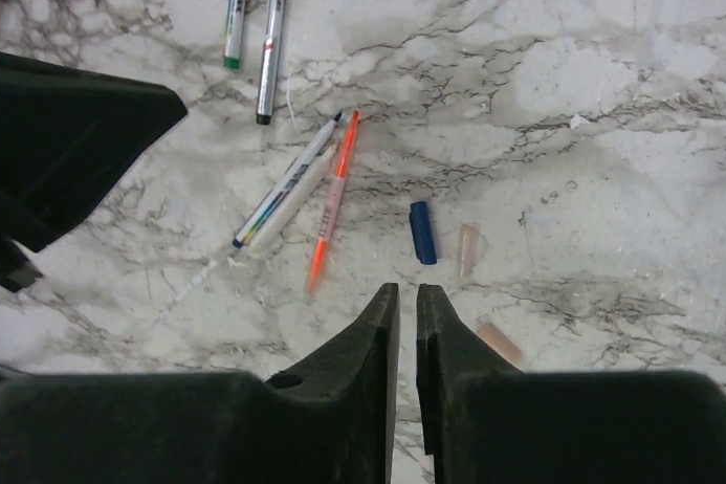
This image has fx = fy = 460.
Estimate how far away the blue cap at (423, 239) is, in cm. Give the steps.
Actual size: about 4.3 cm
Edge pixels: (417, 200), (427, 264)
Apparent size = sqrt((427 - 417)^2 + (264 - 200)^2) = 65 px
Depth = focal length * actual size / apparent size = 460 * 4.3 / 65 = 30.4 cm
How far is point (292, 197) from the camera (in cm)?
32.2
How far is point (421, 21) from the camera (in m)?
0.280
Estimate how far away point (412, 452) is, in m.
0.348
